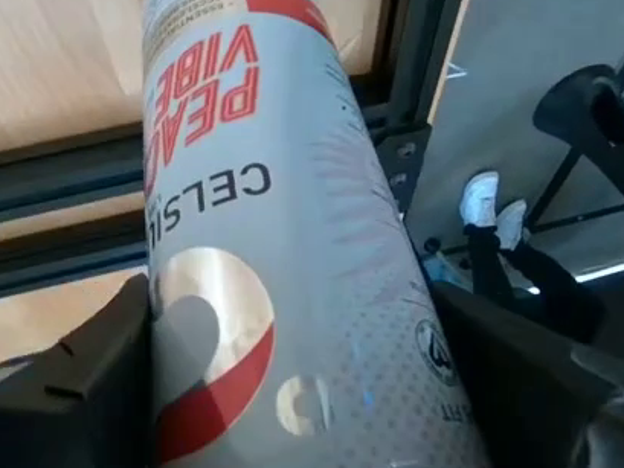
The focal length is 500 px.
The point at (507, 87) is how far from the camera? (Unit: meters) Around 1.598m.
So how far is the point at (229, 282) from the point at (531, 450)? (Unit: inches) Roughly 2.0in in a straight line.
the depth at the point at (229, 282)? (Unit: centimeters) That's 8.1cm.
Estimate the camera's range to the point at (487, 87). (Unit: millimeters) About 1578mm from the camera.
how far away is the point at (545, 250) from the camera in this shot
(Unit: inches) It's about 105.8in away.
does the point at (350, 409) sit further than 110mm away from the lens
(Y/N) N
